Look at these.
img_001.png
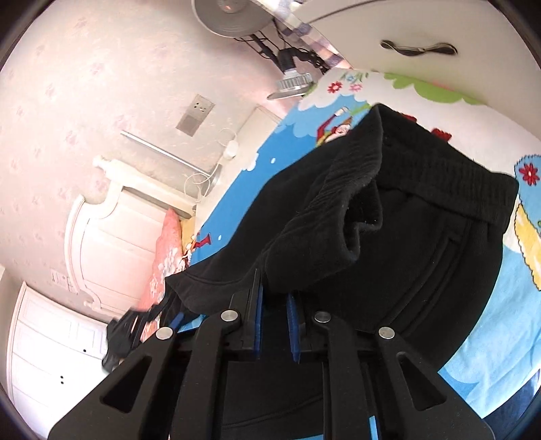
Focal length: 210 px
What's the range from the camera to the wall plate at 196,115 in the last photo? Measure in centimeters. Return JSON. {"value_cm": 75.3}
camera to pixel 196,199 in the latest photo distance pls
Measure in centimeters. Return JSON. {"value_cm": 98.4}
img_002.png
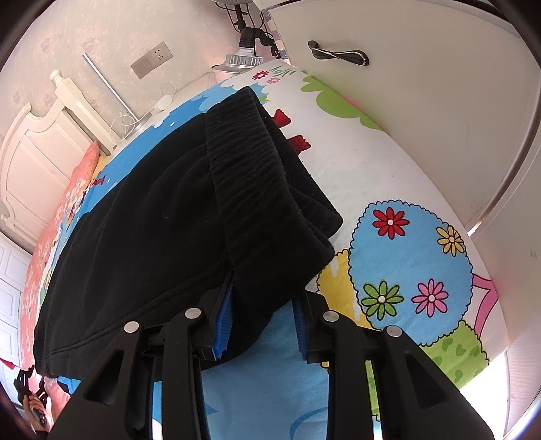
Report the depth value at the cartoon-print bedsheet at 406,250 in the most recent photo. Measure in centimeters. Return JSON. {"value_cm": 11.4}
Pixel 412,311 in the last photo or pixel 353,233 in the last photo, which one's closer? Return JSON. {"value": "pixel 412,311 in the last photo"}
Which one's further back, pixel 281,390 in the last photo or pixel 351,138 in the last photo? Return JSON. {"value": "pixel 351,138 in the last photo"}
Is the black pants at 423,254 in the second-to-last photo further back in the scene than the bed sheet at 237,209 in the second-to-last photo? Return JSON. {"value": false}
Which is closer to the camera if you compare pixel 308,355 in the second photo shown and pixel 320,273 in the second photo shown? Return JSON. {"value": "pixel 308,355 in the second photo shown"}
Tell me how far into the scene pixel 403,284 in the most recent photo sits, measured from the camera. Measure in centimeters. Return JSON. {"value_cm": 10.5}
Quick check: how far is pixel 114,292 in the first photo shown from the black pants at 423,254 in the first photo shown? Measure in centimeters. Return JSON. {"value_cm": 182.1}
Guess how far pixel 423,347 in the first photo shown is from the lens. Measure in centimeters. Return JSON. {"value_cm": 9.8}
